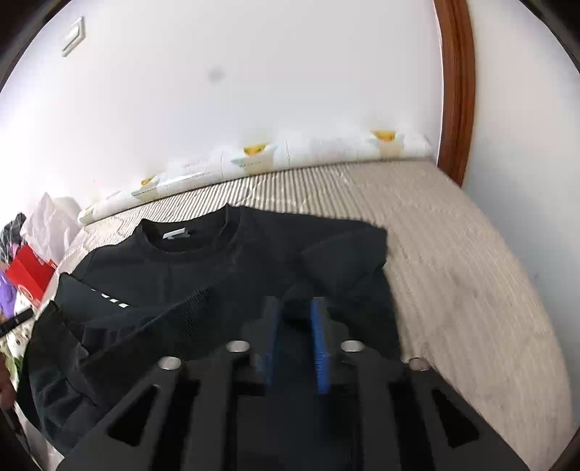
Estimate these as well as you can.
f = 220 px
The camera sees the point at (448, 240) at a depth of 23 centimeters.
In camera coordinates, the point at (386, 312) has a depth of 17 centimeters.
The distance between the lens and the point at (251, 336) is 8 centimeters.
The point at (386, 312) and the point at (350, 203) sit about 17 centimeters from each other.
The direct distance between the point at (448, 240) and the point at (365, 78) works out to 32 centimeters.
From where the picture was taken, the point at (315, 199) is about 31 centimeters away.
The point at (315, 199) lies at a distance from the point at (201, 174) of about 23 centimeters.
